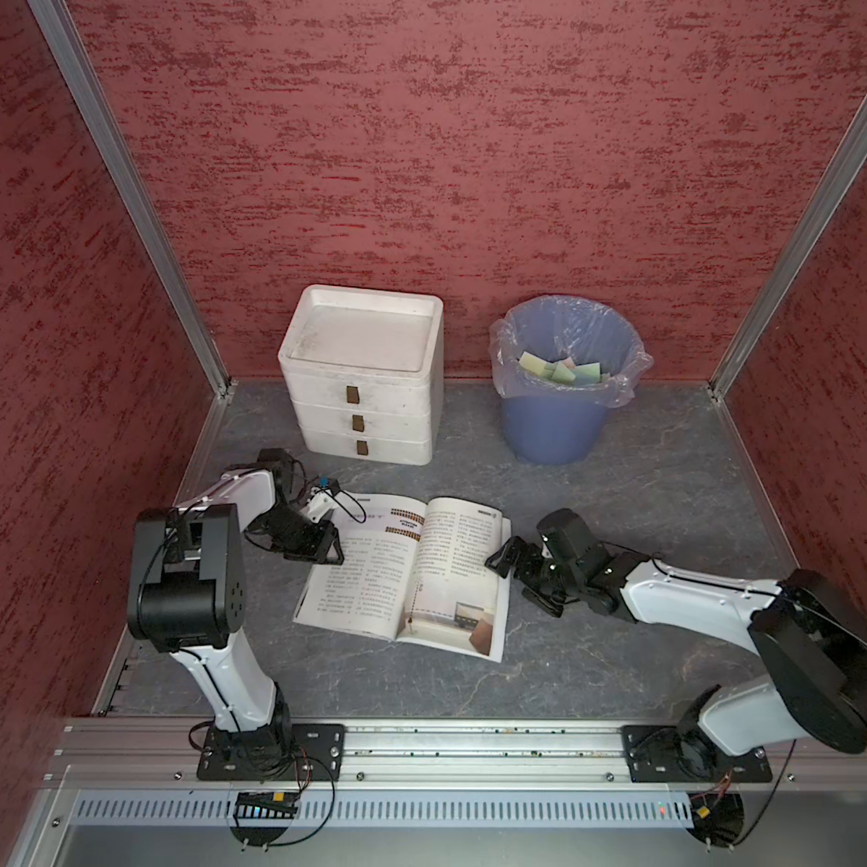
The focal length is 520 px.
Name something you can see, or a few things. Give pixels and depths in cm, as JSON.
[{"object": "white three-drawer box", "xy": [363, 371], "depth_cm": 90.4}, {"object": "clear bin liner bag", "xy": [544, 328], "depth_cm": 100.6}]
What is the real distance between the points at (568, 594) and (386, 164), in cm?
74.8
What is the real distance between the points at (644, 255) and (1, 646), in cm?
117.4
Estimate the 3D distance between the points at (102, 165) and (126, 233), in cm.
11.0
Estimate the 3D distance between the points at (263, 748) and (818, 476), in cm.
100.2
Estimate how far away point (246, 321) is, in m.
1.14
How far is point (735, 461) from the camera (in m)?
1.10
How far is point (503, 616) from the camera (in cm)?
88.1
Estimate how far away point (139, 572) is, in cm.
49.7
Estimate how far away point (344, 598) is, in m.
0.89
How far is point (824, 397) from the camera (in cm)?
93.9
